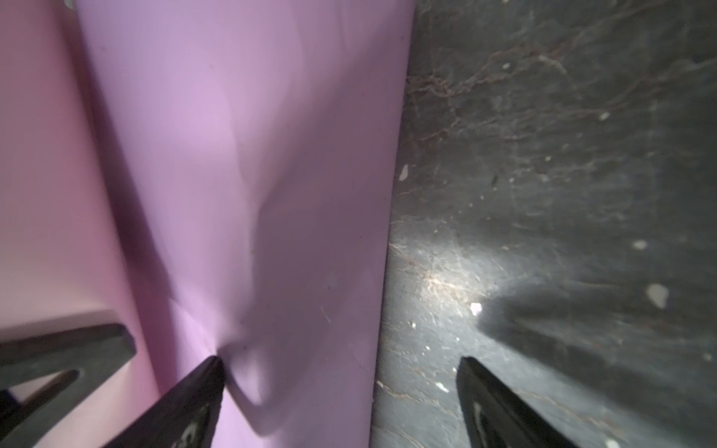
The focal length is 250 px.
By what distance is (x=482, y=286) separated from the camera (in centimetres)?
10.2

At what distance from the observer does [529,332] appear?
0.095 meters

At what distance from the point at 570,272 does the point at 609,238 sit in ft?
0.047

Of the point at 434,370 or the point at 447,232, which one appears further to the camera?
the point at 434,370

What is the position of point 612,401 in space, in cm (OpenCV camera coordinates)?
(9.1, 5.6, 8.5)

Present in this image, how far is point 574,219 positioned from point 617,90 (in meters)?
0.035

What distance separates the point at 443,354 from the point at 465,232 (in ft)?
0.192

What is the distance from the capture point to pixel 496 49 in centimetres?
8.2

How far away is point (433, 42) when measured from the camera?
0.092m

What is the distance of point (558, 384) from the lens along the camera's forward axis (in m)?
0.094

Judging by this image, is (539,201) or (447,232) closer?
(539,201)

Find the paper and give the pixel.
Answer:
(272, 194)

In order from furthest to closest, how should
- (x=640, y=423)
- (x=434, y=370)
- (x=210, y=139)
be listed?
(x=434, y=370) > (x=640, y=423) > (x=210, y=139)

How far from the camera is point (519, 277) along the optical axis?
0.306 ft

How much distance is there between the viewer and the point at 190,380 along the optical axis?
80mm

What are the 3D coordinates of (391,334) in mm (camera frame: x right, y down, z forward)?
(26, 56, 137)

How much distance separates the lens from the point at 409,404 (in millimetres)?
141

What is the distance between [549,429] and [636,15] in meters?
0.099
